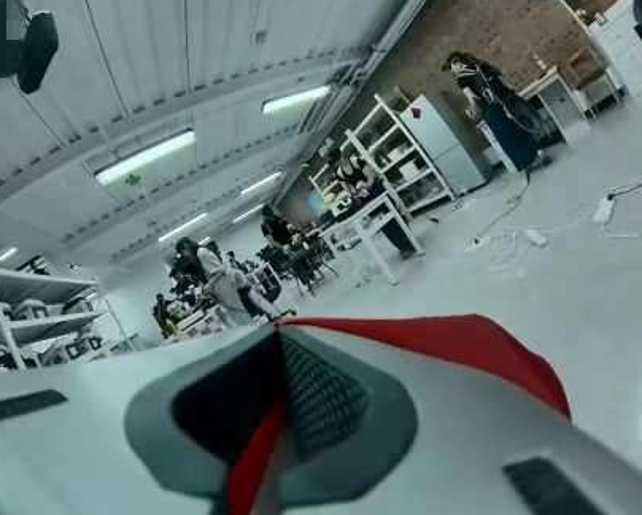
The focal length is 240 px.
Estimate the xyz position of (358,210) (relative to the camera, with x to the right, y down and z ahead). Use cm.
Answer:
(39.6, -47.7, 247.0)

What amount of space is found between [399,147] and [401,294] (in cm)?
268.0

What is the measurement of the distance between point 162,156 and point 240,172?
1.88m

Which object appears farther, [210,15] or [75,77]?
[210,15]

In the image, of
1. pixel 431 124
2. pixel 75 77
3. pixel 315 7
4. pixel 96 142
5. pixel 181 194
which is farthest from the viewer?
pixel 181 194

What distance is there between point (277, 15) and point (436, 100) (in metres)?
2.46

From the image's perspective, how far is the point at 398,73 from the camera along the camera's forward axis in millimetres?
3210

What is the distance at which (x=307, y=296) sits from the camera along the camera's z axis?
3987mm

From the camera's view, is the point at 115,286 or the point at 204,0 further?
the point at 115,286

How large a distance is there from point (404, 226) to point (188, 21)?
287.4 centimetres

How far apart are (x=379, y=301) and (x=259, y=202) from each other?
3.85m

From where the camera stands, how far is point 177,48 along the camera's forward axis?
134.3cm

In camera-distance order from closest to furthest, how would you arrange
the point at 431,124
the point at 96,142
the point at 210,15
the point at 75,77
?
the point at 75,77 → the point at 210,15 → the point at 96,142 → the point at 431,124

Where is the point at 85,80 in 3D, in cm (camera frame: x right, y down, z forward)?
(-186.4, -133.7, 98.0)

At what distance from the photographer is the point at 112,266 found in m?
3.88

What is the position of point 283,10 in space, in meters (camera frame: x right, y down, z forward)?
(-0.280, -2.520, 1.627)

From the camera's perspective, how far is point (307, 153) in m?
5.02

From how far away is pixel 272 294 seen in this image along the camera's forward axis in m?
3.25

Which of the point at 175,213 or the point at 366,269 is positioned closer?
the point at 366,269

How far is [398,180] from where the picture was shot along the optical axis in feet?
14.11

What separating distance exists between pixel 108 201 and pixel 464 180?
5.30 meters

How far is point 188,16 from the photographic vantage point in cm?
111.8

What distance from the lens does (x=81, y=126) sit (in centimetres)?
132.0
